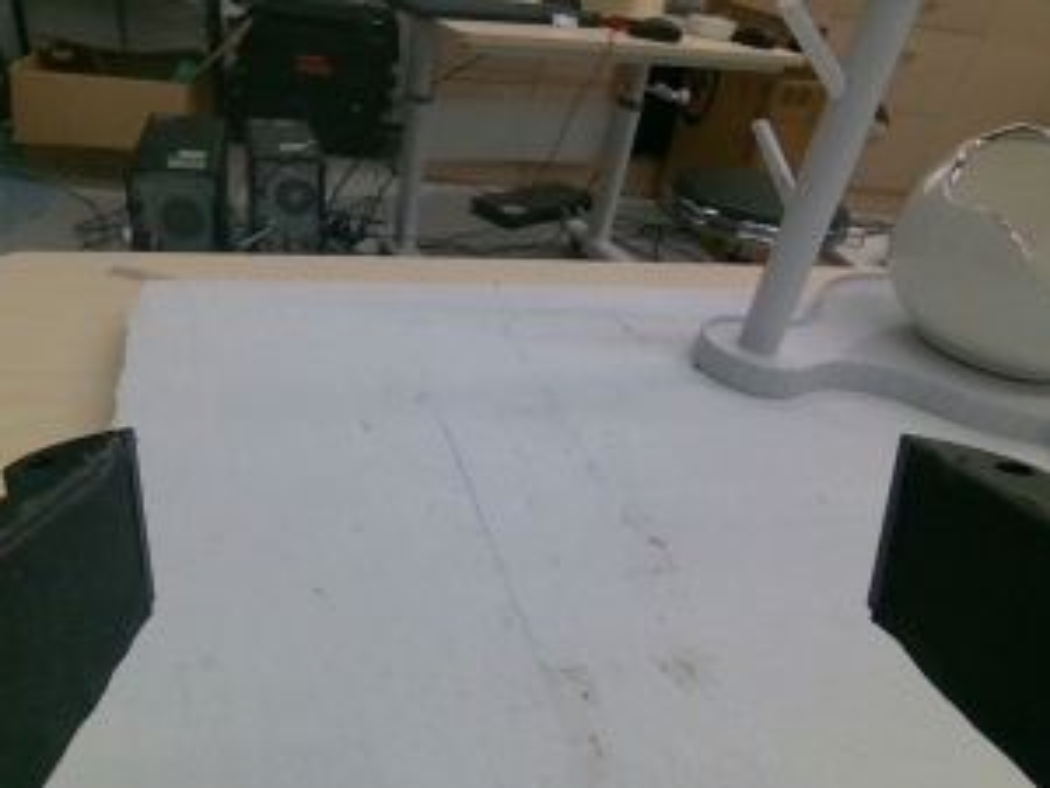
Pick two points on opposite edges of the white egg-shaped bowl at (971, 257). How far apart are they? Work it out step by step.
True span ≈ 13.0 cm
Edges: (1032, 127), (1032, 379)
Apparent span = 379 - 127 = 252 px
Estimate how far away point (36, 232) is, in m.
1.961
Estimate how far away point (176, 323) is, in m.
0.364
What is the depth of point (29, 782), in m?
0.066
